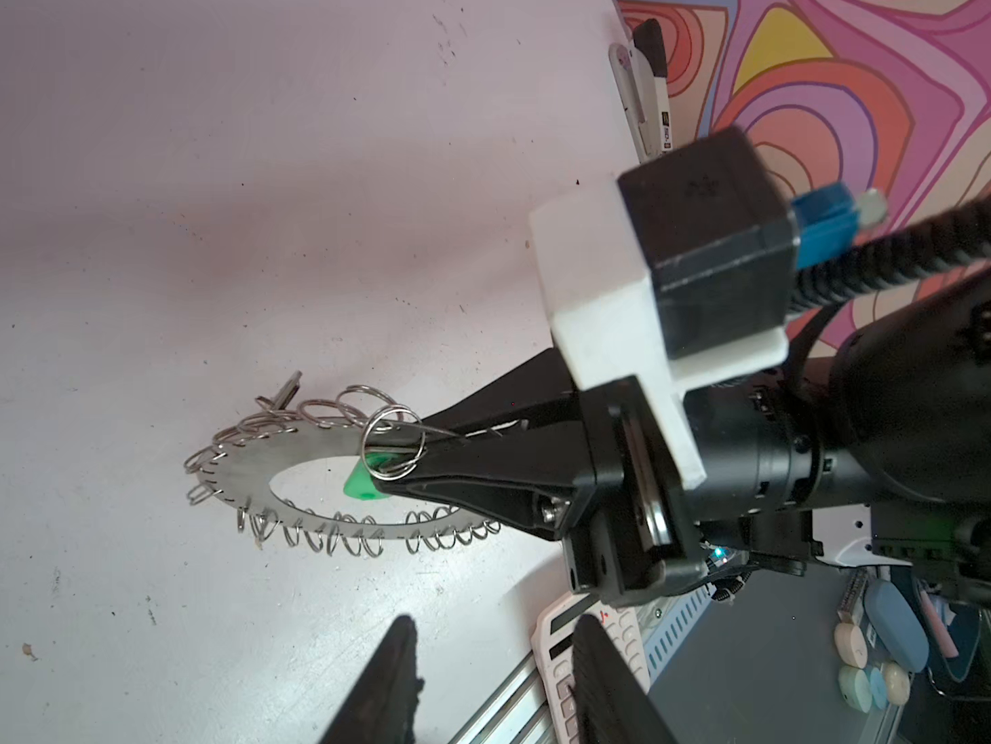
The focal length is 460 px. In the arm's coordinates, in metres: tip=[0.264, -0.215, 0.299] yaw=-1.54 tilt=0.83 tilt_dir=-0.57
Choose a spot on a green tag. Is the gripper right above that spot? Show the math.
Green tag: pixel (354, 489)
Going straight down, the gripper lands at: (290, 527)
Error right in the image ~ -0.002 m
Error up in the image ~ 0.028 m
Image right, in the arm's axes = (cos(yaw), sin(yaw)) = (cos(-1.54), sin(-1.54)) = (0.031, -1.000)
Image up, in the arm's axes = (-sin(yaw), cos(yaw)) = (1.000, 0.031)
Move = error right * image right + error up * image up = -0.002 * (0.031, -1.000) + 0.028 * (1.000, 0.031) = (0.028, 0.003) m
New position = tip + move = (0.264, -0.215) + (0.028, 0.003) = (0.292, -0.212) m
Distance to move = sqrt(0.028**2 + 0.003**2) = 0.028 m
Lined up (within 0.02 m)? 0.028 >= 0.02, so no
